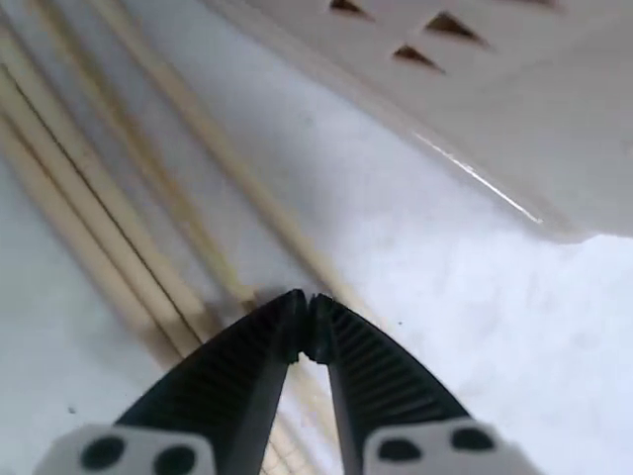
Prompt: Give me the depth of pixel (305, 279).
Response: Depth: 13.3 centimeters.

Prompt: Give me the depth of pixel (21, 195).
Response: Depth: 11.5 centimeters.

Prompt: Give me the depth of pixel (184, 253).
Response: Depth: 12.7 centimeters.

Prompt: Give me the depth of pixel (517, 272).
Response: Depth: 14.6 centimeters.

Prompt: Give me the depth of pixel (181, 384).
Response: Depth: 9.2 centimeters.

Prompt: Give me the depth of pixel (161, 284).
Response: Depth: 12.6 centimeters.

